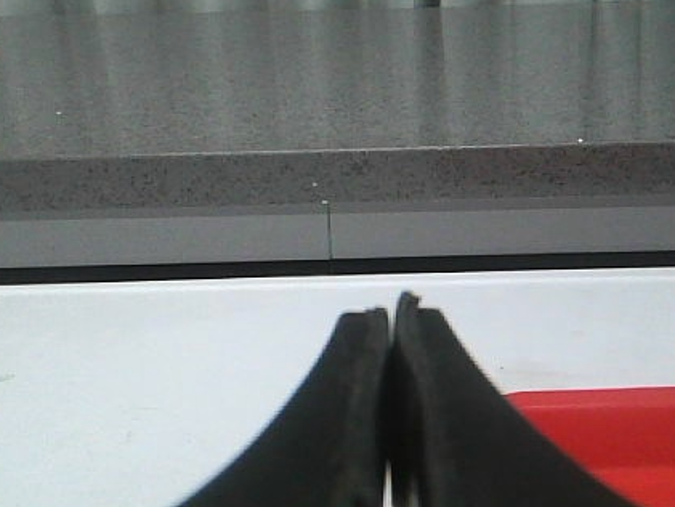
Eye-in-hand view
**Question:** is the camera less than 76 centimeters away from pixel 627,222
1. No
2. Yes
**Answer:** 2

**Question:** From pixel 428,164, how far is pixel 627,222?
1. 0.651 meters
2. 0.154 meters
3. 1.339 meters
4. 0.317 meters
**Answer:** 2

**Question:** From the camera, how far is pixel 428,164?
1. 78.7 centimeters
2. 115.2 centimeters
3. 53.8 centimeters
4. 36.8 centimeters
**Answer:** 3

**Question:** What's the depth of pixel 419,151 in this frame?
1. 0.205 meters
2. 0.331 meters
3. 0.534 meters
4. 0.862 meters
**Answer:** 3

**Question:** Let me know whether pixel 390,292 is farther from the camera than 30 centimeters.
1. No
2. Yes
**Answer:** 2

